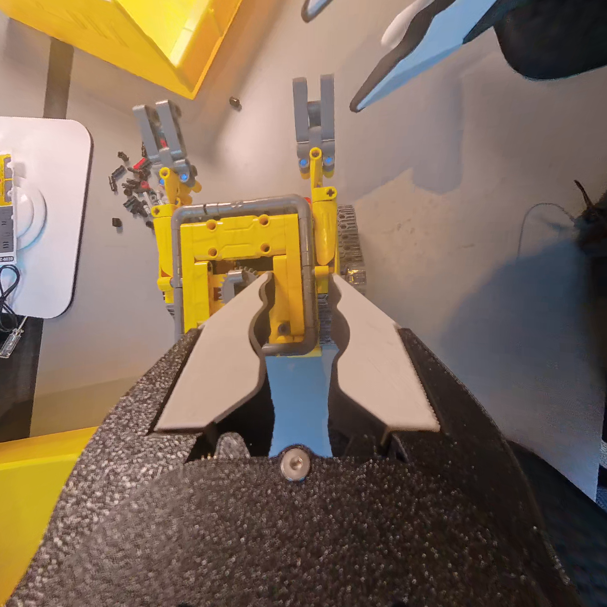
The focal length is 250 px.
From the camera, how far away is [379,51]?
0.853 ft

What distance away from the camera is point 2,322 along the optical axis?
0.294 meters

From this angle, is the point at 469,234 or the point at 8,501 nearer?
the point at 469,234

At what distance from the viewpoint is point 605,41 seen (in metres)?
0.221

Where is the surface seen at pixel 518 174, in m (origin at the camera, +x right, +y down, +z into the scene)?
(0.205, -0.124, 0.244)

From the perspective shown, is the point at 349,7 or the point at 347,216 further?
the point at 349,7

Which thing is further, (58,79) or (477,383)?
(58,79)

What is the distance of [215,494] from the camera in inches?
1.87

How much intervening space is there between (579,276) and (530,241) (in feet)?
0.173

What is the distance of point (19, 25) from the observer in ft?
0.996

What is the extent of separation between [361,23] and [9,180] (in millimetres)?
419

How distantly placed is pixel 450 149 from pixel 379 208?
88mm

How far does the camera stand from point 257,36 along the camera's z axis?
0.898 ft

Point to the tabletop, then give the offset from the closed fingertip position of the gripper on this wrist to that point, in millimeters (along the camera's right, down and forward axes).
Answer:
[427,262], offset (122, -26, 98)

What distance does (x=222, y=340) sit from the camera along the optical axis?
89 mm

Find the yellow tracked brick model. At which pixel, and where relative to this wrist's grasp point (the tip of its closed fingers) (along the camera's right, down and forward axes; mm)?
[243, 236], offset (-36, -25, -1)

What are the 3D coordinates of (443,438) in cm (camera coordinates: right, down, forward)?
(3.3, 3.2, 6.1)

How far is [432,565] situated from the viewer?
40 millimetres

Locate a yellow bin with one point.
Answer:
(148, 36)

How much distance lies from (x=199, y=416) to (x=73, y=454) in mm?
189
